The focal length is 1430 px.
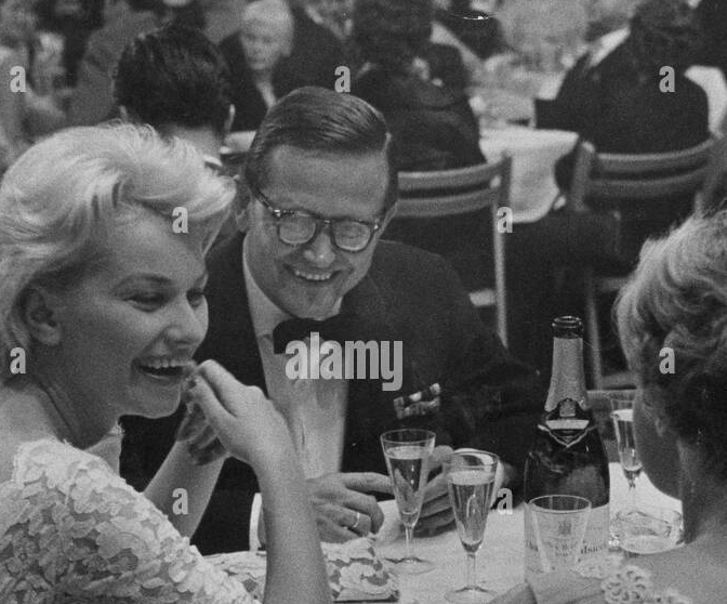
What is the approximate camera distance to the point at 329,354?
2256 mm

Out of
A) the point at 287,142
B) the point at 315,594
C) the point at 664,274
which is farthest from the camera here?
the point at 287,142

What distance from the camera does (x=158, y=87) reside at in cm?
223

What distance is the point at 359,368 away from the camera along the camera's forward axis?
7.42ft

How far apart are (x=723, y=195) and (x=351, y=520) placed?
810 millimetres

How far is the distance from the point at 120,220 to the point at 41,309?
149 mm

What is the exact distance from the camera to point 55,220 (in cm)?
176

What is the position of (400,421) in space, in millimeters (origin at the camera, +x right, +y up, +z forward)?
(58, -187, 2228)

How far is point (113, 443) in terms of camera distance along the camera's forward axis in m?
2.04

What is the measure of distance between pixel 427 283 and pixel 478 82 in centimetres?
33

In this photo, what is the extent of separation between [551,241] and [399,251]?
0.24 m

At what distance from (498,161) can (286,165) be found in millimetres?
380

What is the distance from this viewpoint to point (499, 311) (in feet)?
7.30

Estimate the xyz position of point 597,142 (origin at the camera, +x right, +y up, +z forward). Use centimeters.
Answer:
(40, 27, 250)

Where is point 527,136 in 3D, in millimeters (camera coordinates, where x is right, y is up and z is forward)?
(263, 263, 2326)

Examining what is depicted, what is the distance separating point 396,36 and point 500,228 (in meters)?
0.34

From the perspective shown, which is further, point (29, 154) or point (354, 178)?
point (354, 178)

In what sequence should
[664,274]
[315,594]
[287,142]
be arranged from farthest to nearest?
[287,142] > [315,594] > [664,274]

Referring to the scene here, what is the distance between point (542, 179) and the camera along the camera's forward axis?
2402mm

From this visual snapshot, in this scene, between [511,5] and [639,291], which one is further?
[511,5]

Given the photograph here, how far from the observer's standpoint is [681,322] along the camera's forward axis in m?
1.45

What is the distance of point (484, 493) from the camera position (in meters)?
1.92

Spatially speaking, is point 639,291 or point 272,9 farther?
point 272,9
